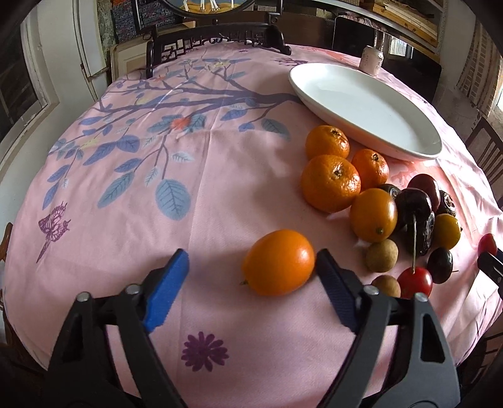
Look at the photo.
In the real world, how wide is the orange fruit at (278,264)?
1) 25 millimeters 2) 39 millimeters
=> 2) 39 millimeters
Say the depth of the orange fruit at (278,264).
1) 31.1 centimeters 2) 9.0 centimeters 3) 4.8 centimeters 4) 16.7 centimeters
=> 2) 9.0 centimeters
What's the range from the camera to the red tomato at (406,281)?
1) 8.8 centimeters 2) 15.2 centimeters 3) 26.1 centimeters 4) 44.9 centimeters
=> 1) 8.8 centimeters
